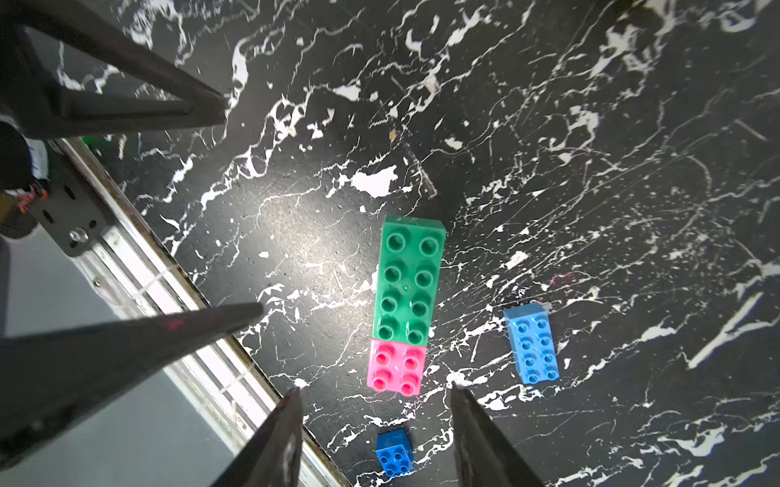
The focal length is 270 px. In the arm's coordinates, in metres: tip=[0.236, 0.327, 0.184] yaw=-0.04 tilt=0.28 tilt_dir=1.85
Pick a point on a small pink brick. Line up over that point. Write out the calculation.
Small pink brick: pixel (396, 360)
Where the gripper would land: (390, 326)
Gap right in the picture ≈ 0.004 m
Gap up in the picture ≈ -0.022 m
Picture right, in the arm's axes = (cos(yaw), sin(yaw)) = (cos(-0.04), sin(-0.04)) = (0.999, -0.040)
Picture up, in the arm's axes = (-sin(yaw), cos(yaw)) = (0.040, 0.999)
Move = gap right × picture right + gap up × picture up = 0.004 × (0.999, -0.040) + (-0.022) × (0.040, 0.999) = (0.003, -0.022) m
Target = tip + move = (0.236, 0.327) + (0.003, -0.022) = (0.239, 0.305) m
Distance to move = √(0.003² + (-0.022)²) = 0.022 m
Lined up to begin with (within 0.02 m)? 0.022 ≥ 0.02, so no
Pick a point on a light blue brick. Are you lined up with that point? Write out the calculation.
Light blue brick: pixel (526, 318)
Where the gripper would land: (390, 326)
Gap right in the picture ≈ 0.117 m
Gap up in the picture ≈ -0.037 m (as if seen from straight overhead; perspective puts the point's pixel above the landing spot)
Picture right, in the arm's axes = (cos(yaw), sin(yaw)) = (cos(-0.04), sin(-0.04)) = (0.999, -0.040)
Picture up, in the arm's axes = (-sin(yaw), cos(yaw)) = (0.040, 0.999)
Move = gap right × picture right + gap up × picture up = 0.117 × (0.999, -0.040) + (-0.037) × (0.040, 0.999) = (0.115, -0.042) m
Target = tip + move = (0.236, 0.327) + (0.115, -0.042) = (0.351, 0.285) m
Distance to move = √(0.115² + (-0.042)²) = 0.122 m
Lined up (within 0.02 m)? 0.122 ≥ 0.02, so no
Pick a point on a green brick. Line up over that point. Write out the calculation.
Green brick: pixel (412, 237)
Where the gripper would land: (390, 326)
Gap right in the picture ≈ 0.011 m
Gap up in the picture ≈ 0.045 m
Picture right, in the arm's axes = (cos(yaw), sin(yaw)) = (cos(-0.04), sin(-0.04)) = (0.999, -0.040)
Picture up, in the arm's axes = (-sin(yaw), cos(yaw)) = (0.040, 0.999)
Move = gap right × picture right + gap up × picture up = 0.011 × (0.999, -0.040) + 0.045 × (0.040, 0.999) = (0.013, 0.045) m
Target = tip + move = (0.236, 0.327) + (0.013, 0.045) = (0.249, 0.372) m
Distance to move = √(0.013² + 0.045²) = 0.047 m
Lined up to begin with (within 0.02 m)? 0.047 ≥ 0.02, so no
